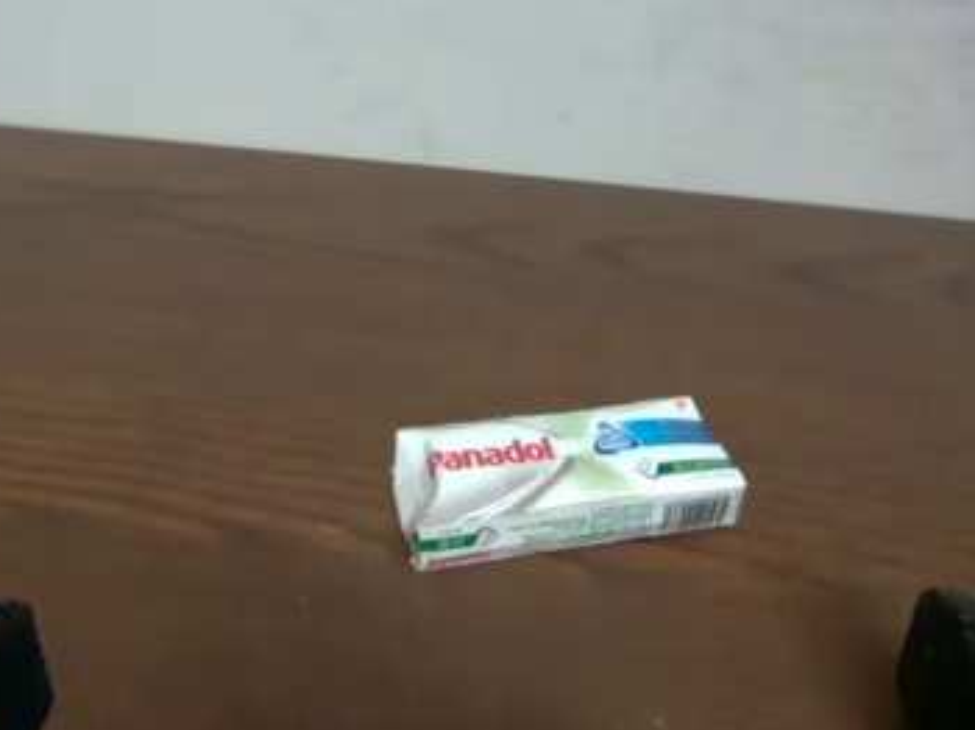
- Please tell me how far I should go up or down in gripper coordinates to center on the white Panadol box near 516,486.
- down: 11.9 cm
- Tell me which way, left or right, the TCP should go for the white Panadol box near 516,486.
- right
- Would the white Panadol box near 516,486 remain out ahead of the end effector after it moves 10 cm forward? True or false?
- true
